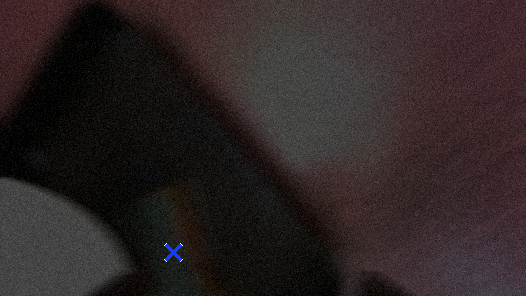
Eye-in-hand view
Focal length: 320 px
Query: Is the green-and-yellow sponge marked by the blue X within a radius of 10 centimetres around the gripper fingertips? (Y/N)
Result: N
